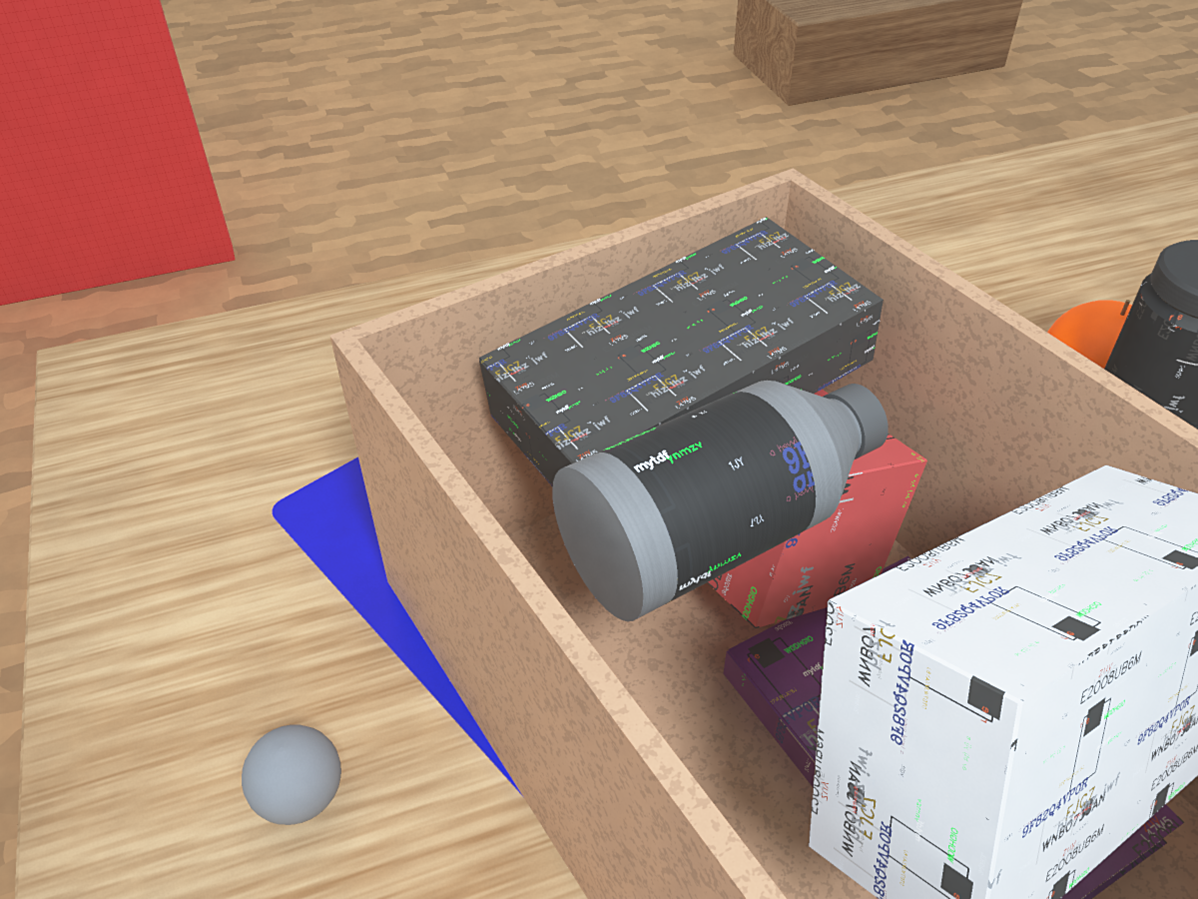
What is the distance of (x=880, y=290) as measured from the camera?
1.682 ft

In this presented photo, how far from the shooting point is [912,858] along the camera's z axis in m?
0.30

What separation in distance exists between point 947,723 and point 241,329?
0.59 m

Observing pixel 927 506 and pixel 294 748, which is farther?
pixel 927 506

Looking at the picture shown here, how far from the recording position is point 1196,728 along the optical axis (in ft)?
1.14

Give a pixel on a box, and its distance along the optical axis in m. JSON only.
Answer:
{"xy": [681, 345], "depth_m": 0.470}

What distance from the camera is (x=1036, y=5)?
3.23 metres

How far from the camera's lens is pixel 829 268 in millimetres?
499

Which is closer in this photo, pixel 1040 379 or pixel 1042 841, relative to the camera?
pixel 1042 841

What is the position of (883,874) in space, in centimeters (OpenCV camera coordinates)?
(8.5, 12.7, 30.9)

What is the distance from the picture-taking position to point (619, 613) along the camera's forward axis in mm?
394

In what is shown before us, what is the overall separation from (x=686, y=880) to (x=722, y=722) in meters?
0.19

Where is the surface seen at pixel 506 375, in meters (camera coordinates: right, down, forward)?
(-0.041, -0.033, 0.465)

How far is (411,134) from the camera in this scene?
265.2 centimetres

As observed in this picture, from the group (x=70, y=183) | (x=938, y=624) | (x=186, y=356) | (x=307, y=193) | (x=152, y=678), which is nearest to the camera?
(x=938, y=624)

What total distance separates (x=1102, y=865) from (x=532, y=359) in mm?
323

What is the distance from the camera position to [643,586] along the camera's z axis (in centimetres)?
36.5

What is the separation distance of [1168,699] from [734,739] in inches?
8.43
